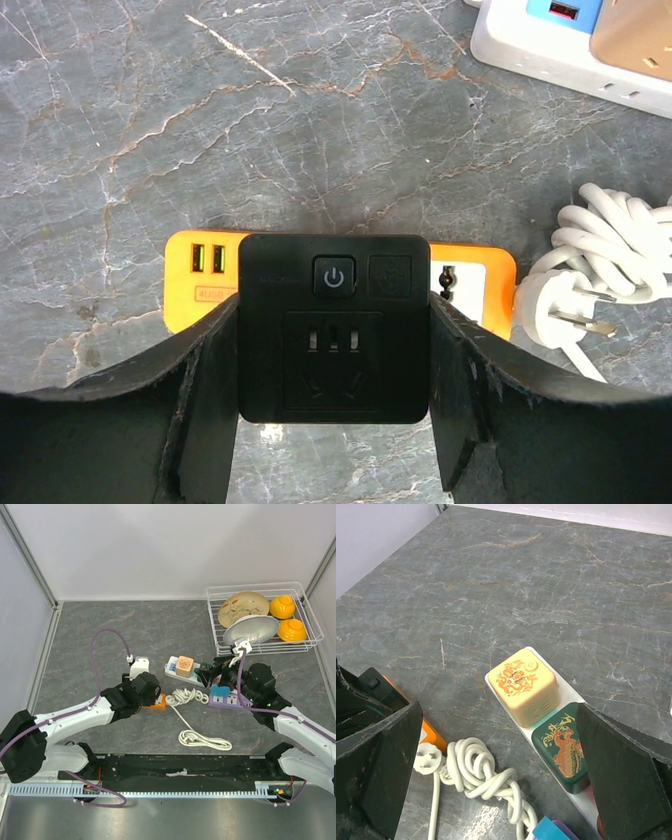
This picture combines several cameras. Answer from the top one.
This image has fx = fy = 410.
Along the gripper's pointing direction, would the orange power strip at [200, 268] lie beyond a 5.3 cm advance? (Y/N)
N
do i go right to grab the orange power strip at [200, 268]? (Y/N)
N
